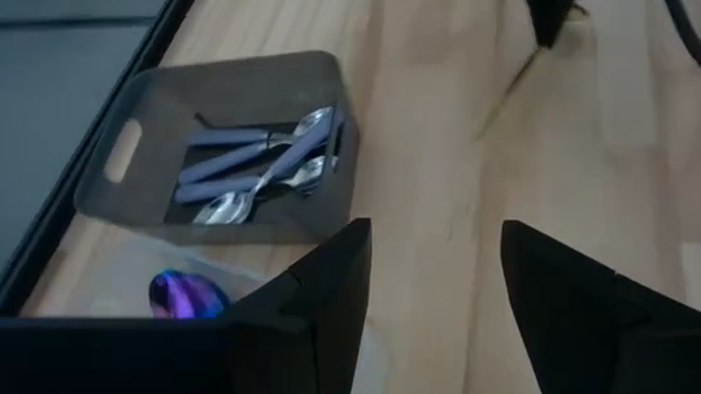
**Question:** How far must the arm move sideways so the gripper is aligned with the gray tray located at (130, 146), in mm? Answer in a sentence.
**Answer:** The left/right displacement of the gray tray located at (130, 146) relative to the tool tip is 258 mm to the left.

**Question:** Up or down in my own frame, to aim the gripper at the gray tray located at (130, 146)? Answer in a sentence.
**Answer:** In the gripper frame, the vertical direction toward the gray tray located at (130, 146) is down.

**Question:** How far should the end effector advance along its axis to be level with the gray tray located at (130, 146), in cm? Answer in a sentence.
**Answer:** Counting only the direction the gripper points, the gray tray located at (130, 146) is ahead of the jaw tips by 26.1 cm.

